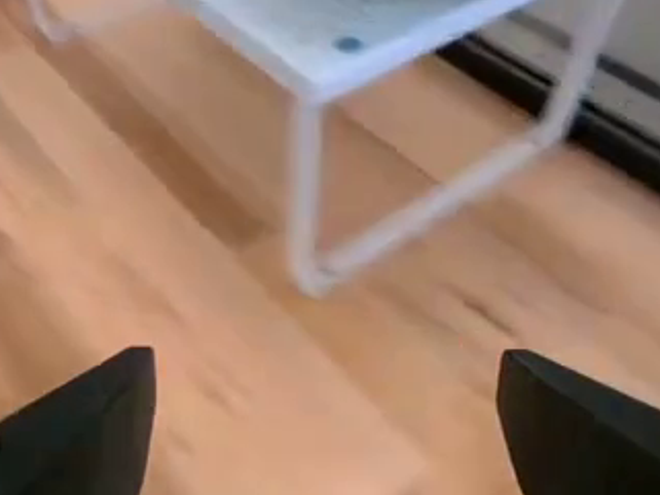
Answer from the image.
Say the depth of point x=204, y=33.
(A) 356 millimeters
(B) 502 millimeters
(B)
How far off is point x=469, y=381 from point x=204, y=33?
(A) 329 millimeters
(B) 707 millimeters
(A)
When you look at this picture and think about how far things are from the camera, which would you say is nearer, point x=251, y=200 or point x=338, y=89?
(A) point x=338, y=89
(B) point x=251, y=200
(A)
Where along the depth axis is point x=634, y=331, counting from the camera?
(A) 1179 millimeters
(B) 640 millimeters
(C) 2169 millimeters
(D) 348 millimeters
(D)
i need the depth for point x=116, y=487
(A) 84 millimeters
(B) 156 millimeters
(A)
